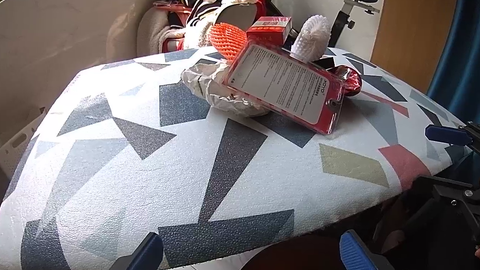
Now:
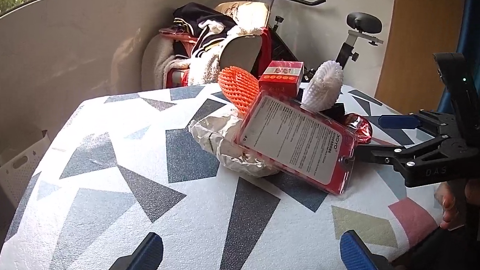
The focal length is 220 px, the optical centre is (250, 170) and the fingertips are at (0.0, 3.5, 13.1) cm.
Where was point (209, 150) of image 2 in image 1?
[199, 94]
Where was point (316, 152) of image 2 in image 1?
[303, 94]
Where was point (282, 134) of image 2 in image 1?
[269, 77]
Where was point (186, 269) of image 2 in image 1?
[172, 198]
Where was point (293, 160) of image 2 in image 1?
[279, 100]
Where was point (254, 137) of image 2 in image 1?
[241, 80]
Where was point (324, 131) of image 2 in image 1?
[311, 76]
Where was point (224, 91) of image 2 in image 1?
[215, 45]
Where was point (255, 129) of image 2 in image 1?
[242, 73]
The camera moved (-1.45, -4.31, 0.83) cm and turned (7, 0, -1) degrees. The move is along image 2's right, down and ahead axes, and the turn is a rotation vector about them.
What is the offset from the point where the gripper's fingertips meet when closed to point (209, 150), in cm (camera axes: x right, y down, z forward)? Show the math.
Match in image 1: (199, 94)
Lens distortion: too large to triangulate
Estimated depth ≈ 26.9 cm
Right of the camera = (x − centre x) × depth ÷ focal length = (209 − 250) × 26.9 ÷ 220 = -5.0 cm
Down from the camera = (y − centre y) × depth ÷ focal length = (150 − 170) × 26.9 ÷ 220 = -2.4 cm
Offset = (right, down, depth) − fingertips = (-5.0, -2.4, 26.9) − (0.0, 3.5, 13.1) = (-5.0, -5.9, 13.8) cm
Between the fingers? no
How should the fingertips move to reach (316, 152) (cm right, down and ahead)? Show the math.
Match in image 1: (303, 94)
Lens distortion: too large to triangulate
Estimated depth ≈ 28.1 cm
Right of the camera ≈ 8.8 cm
Down from the camera ≈ -2.3 cm
Offset = (right, down, depth) − fingertips = (8.8, -2.3, 28.1) − (0.0, 3.5, 13.1) = (8.8, -5.8, 15.0) cm
Between the fingers? no
